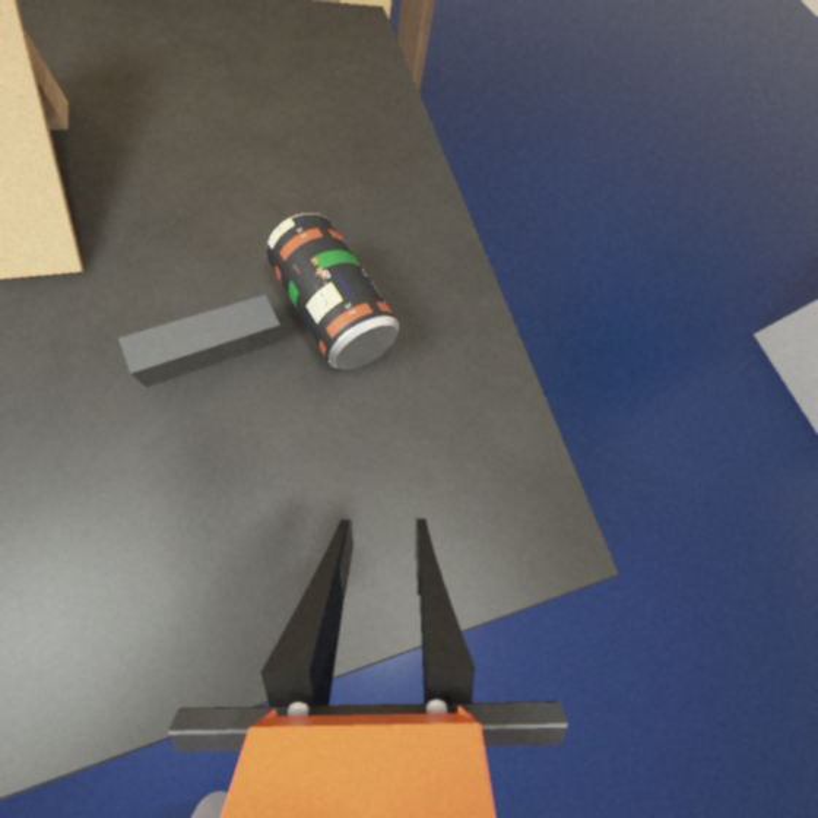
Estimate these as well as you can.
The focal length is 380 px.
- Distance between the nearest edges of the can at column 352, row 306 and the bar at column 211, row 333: 0.7 inches
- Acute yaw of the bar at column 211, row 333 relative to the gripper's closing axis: 28°
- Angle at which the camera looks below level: 66°
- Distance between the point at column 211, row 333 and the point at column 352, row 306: 4.7 inches
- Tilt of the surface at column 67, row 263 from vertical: 66°
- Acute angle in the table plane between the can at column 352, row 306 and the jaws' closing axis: 59°
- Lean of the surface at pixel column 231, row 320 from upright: 90°
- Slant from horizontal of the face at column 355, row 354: 90°
